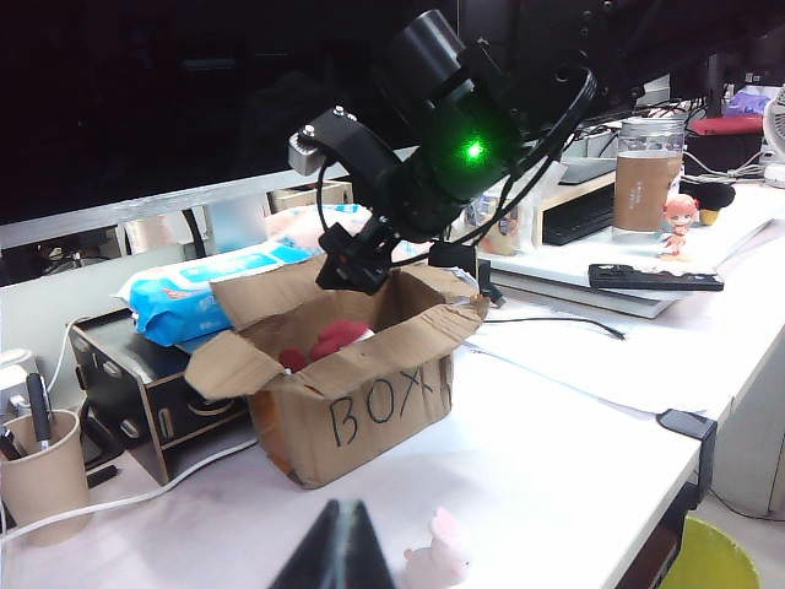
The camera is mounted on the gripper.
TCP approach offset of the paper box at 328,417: 31.9cm.
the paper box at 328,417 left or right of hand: Left.
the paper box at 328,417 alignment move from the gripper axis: 6.1cm to the left, 25.8cm down.
